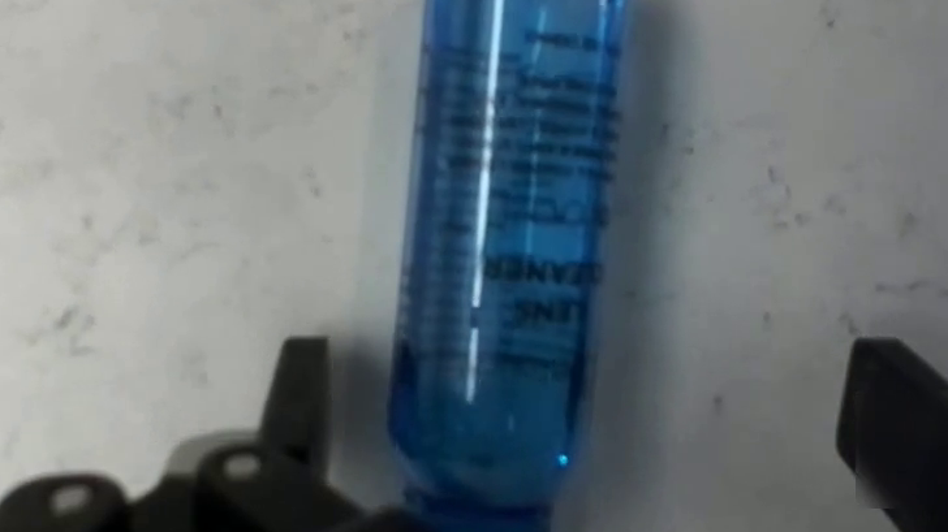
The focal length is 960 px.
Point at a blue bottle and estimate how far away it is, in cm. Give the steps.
Location: (512, 213)
Endpoints: (405, 241), (601, 259)
Size in pixels = √((601 - 405)² + (259 - 241)²) = 197 px
Actual size ≈ 3.0 cm
Depth = focal length · actual size / size in pixels = 960 · 3.0 / 197 = 14.6 cm
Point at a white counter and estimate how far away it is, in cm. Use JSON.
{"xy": [930, 59], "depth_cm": 17.0}
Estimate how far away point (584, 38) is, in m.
0.139
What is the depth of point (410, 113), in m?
0.162
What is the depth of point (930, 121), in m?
0.171
